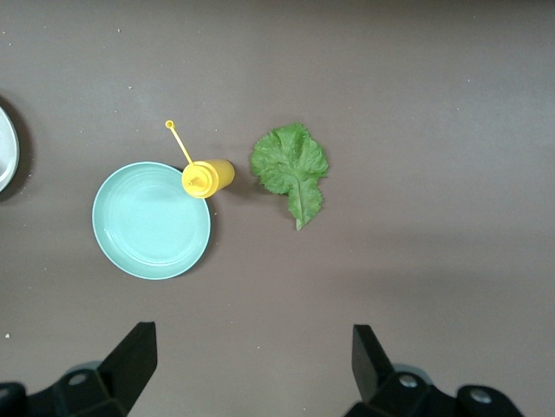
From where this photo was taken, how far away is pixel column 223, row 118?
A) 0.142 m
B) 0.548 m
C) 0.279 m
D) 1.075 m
B
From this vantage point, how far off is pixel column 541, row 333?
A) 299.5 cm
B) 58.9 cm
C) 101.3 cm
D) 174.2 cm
B
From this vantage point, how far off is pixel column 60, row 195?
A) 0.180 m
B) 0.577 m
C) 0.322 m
B
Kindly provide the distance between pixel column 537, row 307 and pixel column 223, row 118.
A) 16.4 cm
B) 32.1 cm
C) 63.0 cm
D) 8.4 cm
C
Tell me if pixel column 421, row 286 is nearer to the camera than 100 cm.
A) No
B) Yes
B
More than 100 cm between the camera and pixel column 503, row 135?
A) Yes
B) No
B
